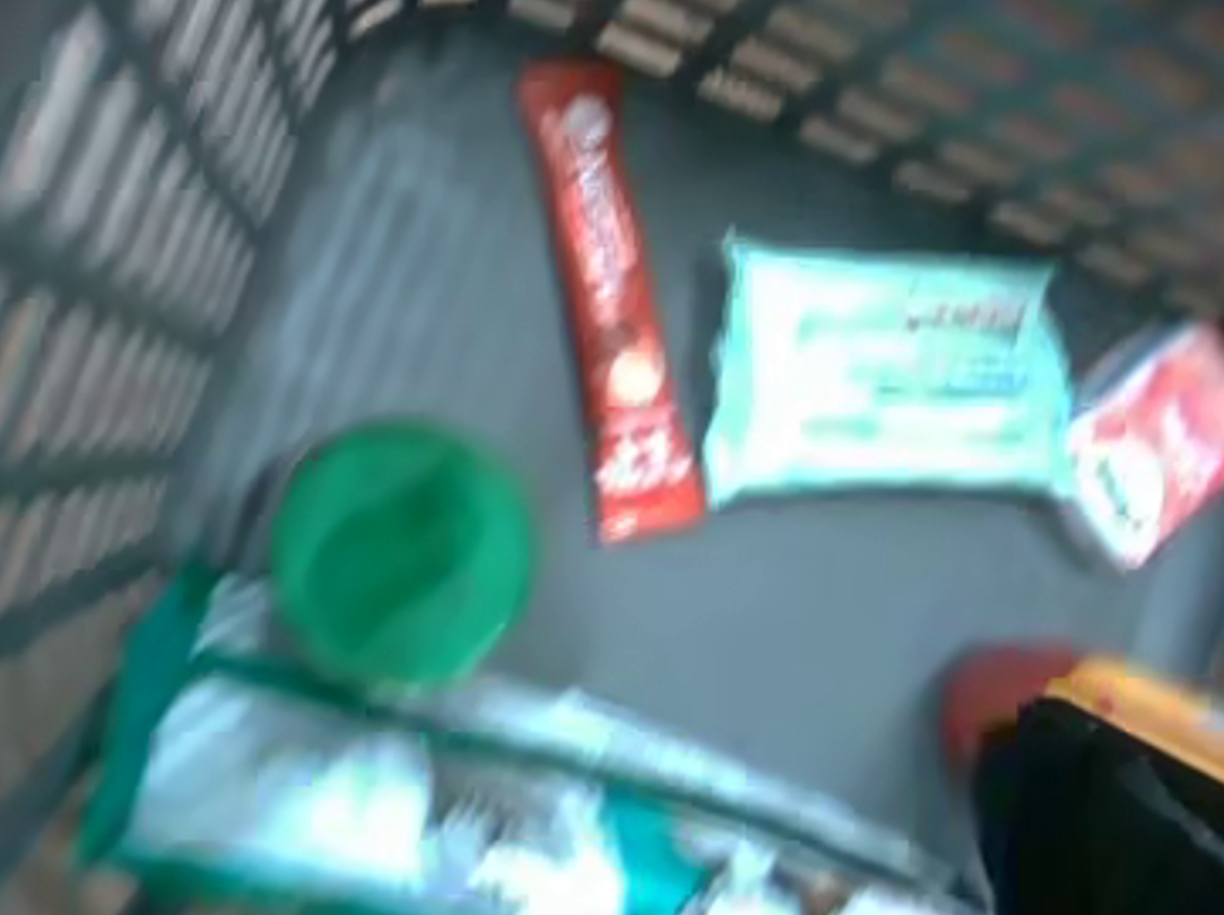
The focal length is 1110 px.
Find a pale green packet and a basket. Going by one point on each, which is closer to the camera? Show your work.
Pale green packet: pixel (893, 367), depth ≈ 35.7 cm
Basket: pixel (55, 215), depth ≈ 16.6 cm
Depths: 16.6 < 35.7
Closer: basket
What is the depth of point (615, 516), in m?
0.358
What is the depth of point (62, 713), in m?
0.249
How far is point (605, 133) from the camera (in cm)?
36.0
